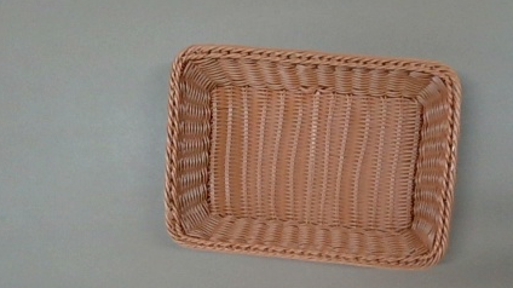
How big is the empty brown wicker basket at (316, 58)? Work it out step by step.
Real size ≈ 34.7 cm
Edges: (165, 145), (456, 168)
Size in the image = √((456 − 165)² + (168 − 145)²) = 292 px
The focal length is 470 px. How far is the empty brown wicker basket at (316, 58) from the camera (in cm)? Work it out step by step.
Distance = focal length × real size ÷ size in the image = 470 × 34.7 ÷ 292 = 55.9 cm
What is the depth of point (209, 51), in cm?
55.6
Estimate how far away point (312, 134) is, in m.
0.612
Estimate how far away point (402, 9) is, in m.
0.593
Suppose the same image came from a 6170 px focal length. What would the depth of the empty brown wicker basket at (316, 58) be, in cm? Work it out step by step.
Distance = focal length × real size ÷ size in the image = 6170 × 34.7 ÷ 292 = 733.2 cm
